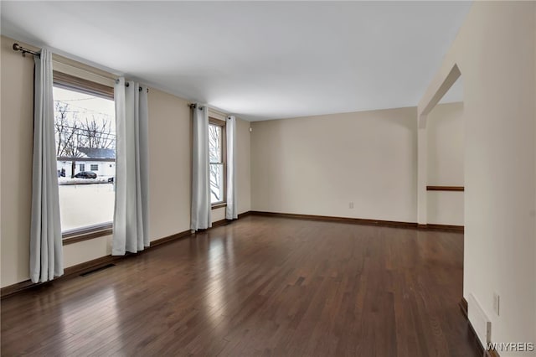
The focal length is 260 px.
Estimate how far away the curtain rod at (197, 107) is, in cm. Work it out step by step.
Edges: (188, 106), (206, 107)
True span ≈ 32.6 cm
Span in pixels = √((206 − 188)² + (107 − 106)²) = 18 px
Depth = focal length × true span ÷ span in pixels = 260 × 32.6 ÷ 18 = 470.9 cm
